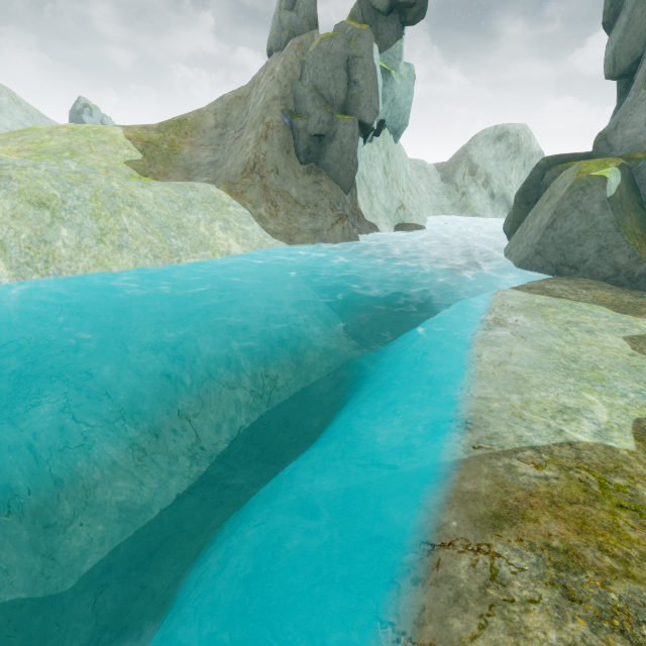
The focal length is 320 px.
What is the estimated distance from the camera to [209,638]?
15.2ft

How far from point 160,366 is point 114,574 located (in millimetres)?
6525

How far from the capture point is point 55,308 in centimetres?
1257

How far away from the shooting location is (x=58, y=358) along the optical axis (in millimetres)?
11336

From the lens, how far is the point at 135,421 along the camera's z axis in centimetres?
1141

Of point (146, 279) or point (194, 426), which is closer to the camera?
point (194, 426)

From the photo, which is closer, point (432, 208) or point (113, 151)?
point (113, 151)

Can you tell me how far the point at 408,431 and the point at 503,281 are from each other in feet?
54.8

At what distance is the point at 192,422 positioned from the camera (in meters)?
13.0

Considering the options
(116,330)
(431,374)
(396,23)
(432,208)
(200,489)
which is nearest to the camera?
(431,374)

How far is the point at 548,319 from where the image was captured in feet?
36.6

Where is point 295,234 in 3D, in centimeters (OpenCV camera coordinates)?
(-189, -603, 2205)

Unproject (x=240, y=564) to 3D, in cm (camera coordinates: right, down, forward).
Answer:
(-140, 413, 551)

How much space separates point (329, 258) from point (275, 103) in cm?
1325

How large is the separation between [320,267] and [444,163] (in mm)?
42477

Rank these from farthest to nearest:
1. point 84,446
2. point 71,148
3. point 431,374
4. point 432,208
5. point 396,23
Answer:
point 432,208 > point 396,23 > point 71,148 > point 84,446 > point 431,374

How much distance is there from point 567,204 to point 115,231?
73.3 ft

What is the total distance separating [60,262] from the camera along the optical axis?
13.4 metres

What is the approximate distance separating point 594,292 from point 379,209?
62.3 feet

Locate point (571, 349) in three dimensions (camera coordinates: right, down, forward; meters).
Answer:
(7.04, 0.76, 9.13)

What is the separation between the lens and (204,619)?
491 centimetres

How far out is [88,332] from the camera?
12.4 m

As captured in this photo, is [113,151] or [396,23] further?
[396,23]
